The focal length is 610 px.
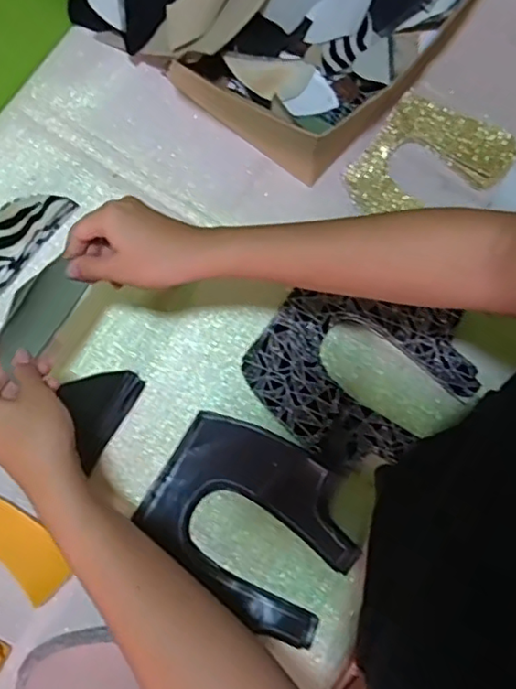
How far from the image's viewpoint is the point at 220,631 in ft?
1.269

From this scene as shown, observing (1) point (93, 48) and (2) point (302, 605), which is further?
(1) point (93, 48)

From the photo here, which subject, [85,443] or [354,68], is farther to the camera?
[354,68]

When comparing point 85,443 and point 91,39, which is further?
point 91,39

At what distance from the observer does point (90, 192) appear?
0.630 metres

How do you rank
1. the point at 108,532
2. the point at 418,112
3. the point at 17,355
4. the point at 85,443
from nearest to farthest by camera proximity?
the point at 108,532, the point at 17,355, the point at 85,443, the point at 418,112

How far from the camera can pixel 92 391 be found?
1.840 feet

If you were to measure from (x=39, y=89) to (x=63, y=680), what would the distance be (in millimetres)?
577

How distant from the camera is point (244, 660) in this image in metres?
0.379

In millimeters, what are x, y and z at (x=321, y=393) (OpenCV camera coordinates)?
(58, 44, 574)

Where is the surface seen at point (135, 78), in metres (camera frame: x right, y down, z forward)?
(-0.133, -0.291, 0.638)

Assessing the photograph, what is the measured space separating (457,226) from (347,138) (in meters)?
0.196

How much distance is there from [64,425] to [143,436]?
173 millimetres

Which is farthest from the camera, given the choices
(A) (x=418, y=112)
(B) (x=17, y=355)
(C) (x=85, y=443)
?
(A) (x=418, y=112)

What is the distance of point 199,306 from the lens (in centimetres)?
60.9

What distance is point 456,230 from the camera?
403 mm

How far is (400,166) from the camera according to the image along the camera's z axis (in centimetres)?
63.8

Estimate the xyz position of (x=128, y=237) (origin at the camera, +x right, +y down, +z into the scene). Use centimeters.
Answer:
(-9.4, -7.9, 43.4)

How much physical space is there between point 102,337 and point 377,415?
0.275m

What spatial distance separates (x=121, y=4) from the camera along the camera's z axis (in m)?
0.601

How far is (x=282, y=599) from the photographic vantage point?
0.568m

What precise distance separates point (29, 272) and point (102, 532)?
32.3 centimetres

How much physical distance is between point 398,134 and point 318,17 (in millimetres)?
162
